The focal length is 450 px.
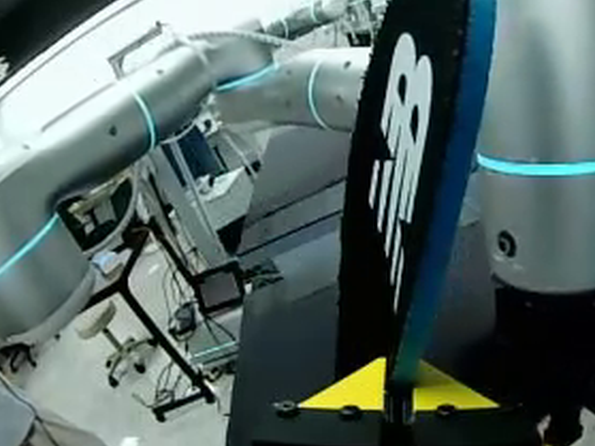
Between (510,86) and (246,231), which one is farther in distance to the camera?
(246,231)

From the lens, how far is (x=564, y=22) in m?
0.16

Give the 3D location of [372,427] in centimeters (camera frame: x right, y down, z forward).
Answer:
(1.3, 4.1, 8.3)

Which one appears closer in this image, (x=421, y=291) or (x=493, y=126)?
(x=421, y=291)

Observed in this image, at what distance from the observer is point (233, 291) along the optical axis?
2.02 meters

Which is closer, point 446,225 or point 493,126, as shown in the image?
point 446,225

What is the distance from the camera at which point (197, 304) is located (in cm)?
210.9

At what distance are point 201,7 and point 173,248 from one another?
9.929 ft

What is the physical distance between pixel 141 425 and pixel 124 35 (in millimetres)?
3919

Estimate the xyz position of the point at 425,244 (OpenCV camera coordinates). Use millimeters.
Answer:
(25, 4, 87)

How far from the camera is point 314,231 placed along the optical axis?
133.2 centimetres

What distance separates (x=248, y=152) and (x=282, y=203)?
292.0 centimetres

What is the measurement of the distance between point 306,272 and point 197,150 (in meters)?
2.83

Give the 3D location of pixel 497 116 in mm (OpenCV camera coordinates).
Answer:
(98, -53, 201)

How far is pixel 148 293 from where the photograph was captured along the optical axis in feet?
11.82

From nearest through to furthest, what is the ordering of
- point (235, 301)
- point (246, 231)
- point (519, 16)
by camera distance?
1. point (519, 16)
2. point (246, 231)
3. point (235, 301)

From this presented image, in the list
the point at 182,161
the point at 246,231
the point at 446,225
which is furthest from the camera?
the point at 182,161

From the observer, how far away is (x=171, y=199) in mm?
2197

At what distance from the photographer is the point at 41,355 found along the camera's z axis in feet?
12.16

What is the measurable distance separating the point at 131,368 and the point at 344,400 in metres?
3.00

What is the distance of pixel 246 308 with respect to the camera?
3.566 feet

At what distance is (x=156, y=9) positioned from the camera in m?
4.26

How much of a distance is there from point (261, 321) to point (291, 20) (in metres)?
1.05
